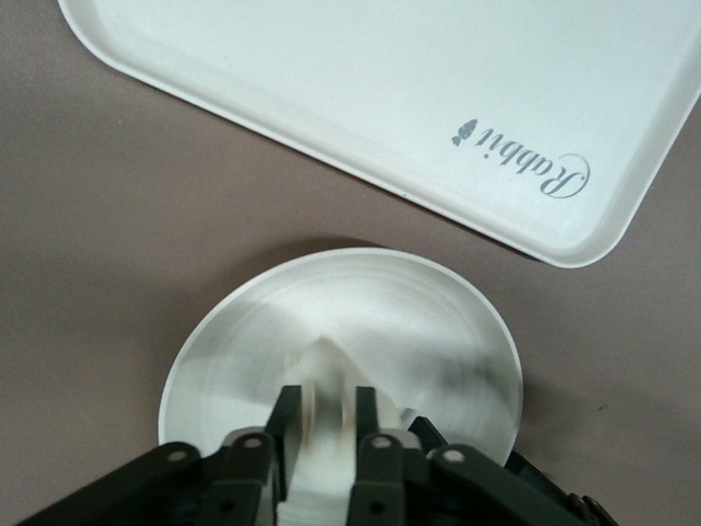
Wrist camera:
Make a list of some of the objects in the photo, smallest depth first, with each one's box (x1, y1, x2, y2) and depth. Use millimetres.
1. white rectangular tray: [60, 0, 701, 267], 228 mm
2. white round plate: [159, 248, 522, 525], 239 mm

